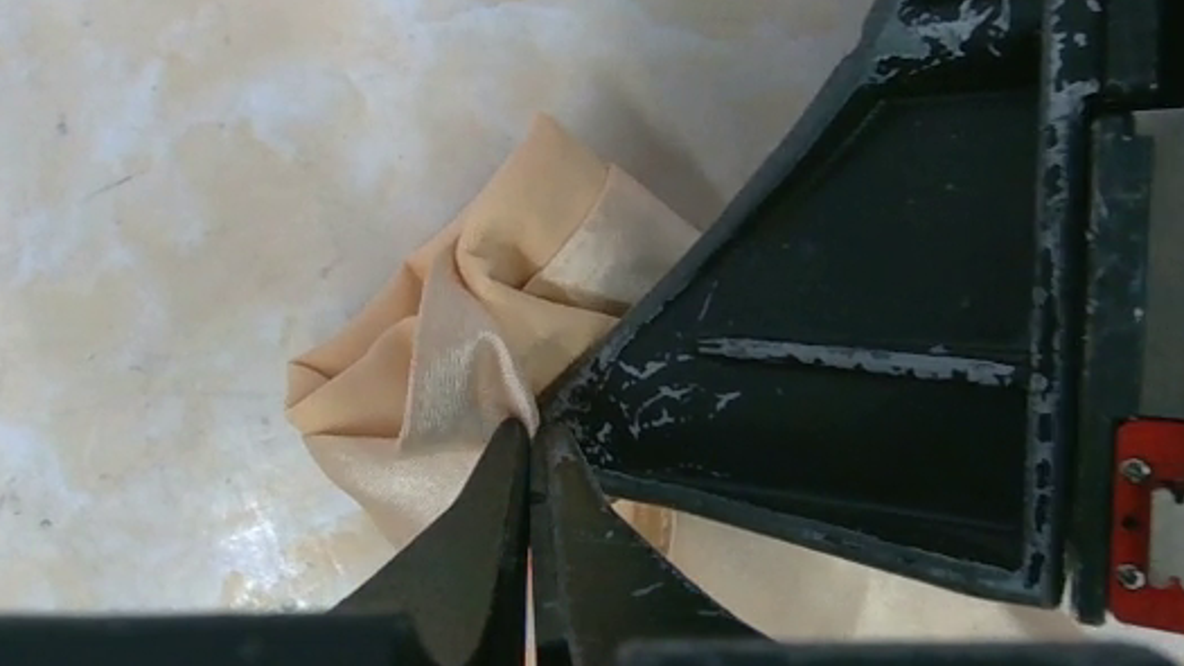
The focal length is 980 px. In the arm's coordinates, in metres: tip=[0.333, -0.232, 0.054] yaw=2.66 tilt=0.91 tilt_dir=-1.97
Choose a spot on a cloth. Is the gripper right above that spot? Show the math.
Cloth: pixel (528, 276)
Going straight down, the gripper lands at: (554, 431)
Offset right in the image ≈ -0.002 m
Offset up in the image ≈ 0.027 m
Image right, in the arm's axes = (cos(yaw), sin(yaw)) = (cos(2.66), sin(2.66)) = (-0.886, 0.463)
Image up, in the arm's axes = (-sin(yaw), cos(yaw)) = (-0.463, -0.886)
Move = offset right · image right + offset up · image up = -0.002 · (-0.886, 0.463) + 0.027 · (-0.463, -0.886) = (-0.011, -0.025) m
Goal = tip + move = (0.333, -0.232) + (-0.011, -0.025) = (0.322, -0.257) m
Distance to move = √((-0.011)² + (-0.025)²) = 0.027 m
Lined up (within 0.02 m)? 0.027 ≥ 0.02, so no
